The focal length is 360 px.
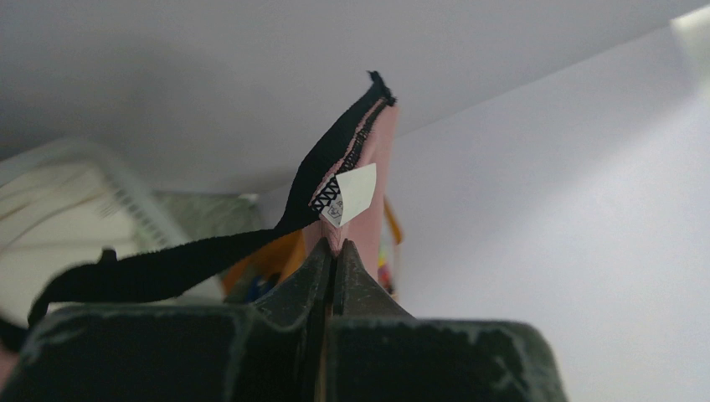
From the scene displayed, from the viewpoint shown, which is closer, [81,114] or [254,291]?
[81,114]

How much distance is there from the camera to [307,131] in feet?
1.834

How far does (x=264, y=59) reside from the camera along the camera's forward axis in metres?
0.342

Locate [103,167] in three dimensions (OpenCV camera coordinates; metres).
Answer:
(-0.256, -0.037, 0.366)

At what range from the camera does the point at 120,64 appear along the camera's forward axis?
0.280 meters

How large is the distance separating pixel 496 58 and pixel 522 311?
46.2 cm

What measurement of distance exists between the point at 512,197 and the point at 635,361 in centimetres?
35.6

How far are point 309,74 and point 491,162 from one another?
0.444 m

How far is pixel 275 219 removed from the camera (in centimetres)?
81.3

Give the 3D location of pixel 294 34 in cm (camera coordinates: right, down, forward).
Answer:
(-5.3, -15.1, 32.3)

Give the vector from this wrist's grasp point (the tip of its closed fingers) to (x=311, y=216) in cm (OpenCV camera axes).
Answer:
(-0.9, -1.3, -1.8)

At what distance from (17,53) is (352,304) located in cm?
29.9

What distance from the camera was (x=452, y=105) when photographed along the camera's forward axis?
66.9cm

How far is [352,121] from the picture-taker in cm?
14.7

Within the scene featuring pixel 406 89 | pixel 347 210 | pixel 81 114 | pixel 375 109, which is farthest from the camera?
pixel 406 89

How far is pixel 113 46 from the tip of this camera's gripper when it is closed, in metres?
0.242

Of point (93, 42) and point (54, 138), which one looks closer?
point (93, 42)

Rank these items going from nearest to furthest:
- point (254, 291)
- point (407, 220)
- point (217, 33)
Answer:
point (217, 33)
point (254, 291)
point (407, 220)

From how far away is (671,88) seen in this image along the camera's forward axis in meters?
0.620

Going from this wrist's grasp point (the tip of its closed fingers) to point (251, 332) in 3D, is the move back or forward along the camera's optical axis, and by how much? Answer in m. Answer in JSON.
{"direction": "back", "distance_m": 0.113}

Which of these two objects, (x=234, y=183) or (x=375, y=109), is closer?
(x=375, y=109)

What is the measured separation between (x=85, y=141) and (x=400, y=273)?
1.898ft

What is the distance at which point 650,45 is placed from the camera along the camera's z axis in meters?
0.628

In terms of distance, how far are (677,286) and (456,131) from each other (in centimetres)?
46.7

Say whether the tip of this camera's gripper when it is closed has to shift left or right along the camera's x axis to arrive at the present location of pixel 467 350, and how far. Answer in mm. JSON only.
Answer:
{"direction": "right", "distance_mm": 16}

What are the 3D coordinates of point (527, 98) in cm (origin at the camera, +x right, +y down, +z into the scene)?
(33.1, -20.0, 68.3)

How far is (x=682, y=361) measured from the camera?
61.6cm
